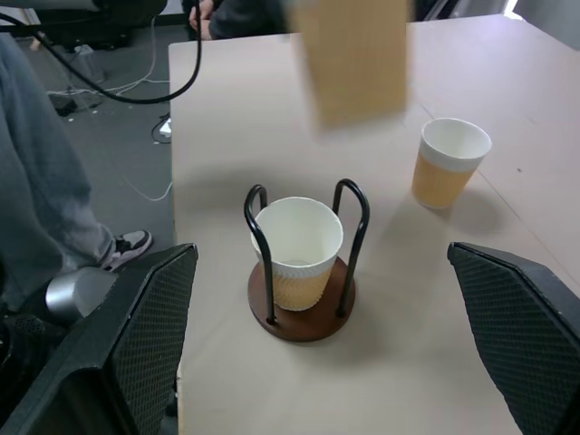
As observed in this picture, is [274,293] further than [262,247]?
Yes

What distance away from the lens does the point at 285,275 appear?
27.2 cm

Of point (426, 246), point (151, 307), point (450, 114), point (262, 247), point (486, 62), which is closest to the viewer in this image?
point (151, 307)

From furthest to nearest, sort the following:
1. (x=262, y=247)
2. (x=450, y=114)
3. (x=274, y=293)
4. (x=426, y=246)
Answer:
(x=450, y=114) → (x=426, y=246) → (x=274, y=293) → (x=262, y=247)

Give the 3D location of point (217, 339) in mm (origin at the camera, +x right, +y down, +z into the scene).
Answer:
(-60, 109, 318)

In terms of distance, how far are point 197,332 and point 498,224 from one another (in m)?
0.35

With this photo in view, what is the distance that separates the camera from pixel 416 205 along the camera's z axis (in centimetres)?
42.5

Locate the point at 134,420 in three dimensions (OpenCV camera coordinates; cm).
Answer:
(-2.7, 3.7, 6.3)

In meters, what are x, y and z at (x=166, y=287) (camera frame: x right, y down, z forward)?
(-0.026, 0.016, 0.079)

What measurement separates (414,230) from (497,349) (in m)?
0.33

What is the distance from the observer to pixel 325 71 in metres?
0.19

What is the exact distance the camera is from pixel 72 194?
2.943ft

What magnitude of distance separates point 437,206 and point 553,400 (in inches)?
14.92

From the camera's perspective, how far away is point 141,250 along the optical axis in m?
1.22

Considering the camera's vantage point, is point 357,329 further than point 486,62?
No

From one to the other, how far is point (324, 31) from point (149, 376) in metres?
0.17

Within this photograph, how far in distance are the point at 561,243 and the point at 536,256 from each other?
0.129ft

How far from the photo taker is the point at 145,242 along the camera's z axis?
1234 millimetres

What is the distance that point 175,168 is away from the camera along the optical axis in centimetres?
47.6

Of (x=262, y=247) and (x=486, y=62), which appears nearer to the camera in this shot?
(x=262, y=247)

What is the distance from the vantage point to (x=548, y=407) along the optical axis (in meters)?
0.07

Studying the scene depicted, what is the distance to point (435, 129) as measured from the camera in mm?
398

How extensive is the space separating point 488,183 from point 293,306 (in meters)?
0.31
